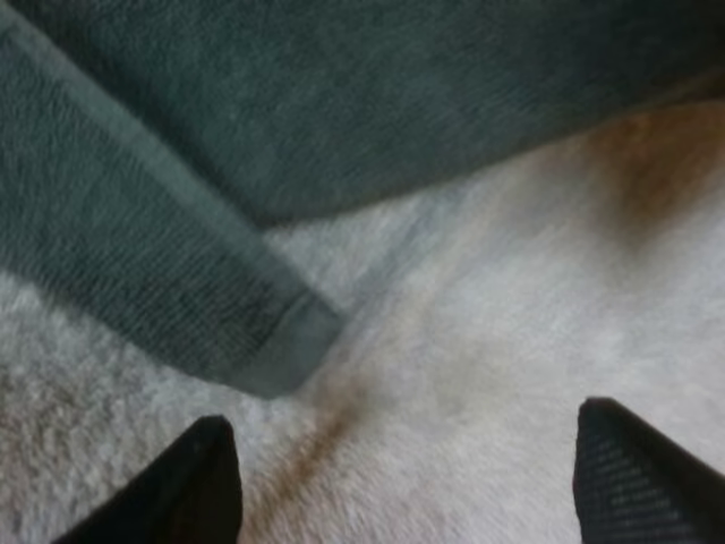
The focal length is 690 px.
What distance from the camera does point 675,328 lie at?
20.9 cm
